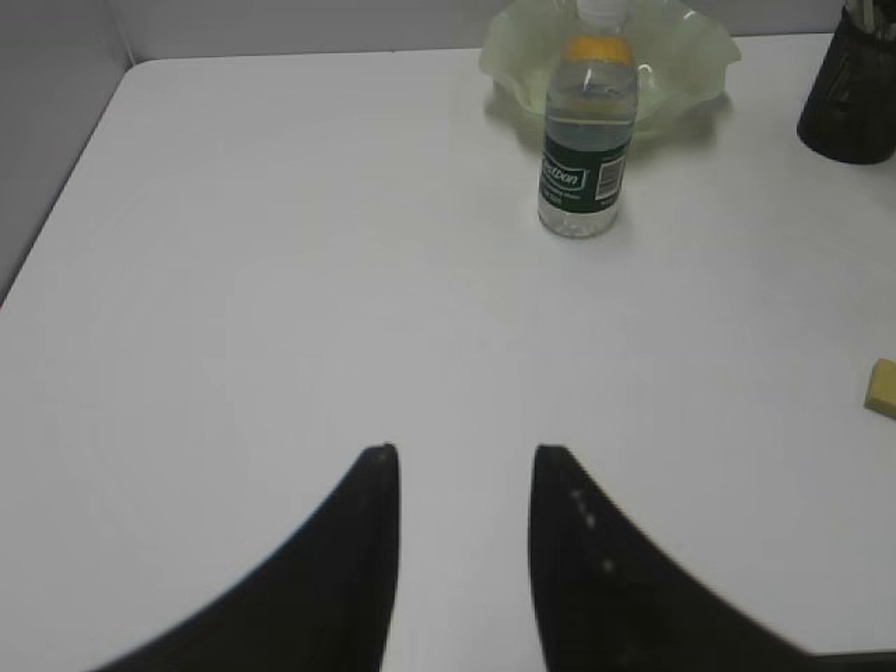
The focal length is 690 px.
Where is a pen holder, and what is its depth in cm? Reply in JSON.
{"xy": [847, 122], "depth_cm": 53.8}
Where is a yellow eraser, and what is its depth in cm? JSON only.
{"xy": [882, 391], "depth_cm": 39.6}
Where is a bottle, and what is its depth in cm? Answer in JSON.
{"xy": [592, 90], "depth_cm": 42.1}
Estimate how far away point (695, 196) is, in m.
0.53
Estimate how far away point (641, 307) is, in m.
0.46
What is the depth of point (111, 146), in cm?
59.0
